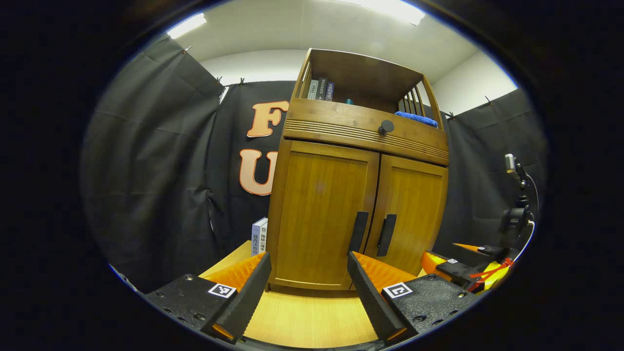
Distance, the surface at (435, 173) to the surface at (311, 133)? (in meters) 0.41
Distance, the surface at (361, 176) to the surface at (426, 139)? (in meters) 0.28
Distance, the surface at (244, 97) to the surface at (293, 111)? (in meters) 0.89
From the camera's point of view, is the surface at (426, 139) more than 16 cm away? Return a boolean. true
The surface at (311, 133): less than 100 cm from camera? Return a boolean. true
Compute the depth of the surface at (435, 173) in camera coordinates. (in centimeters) 38
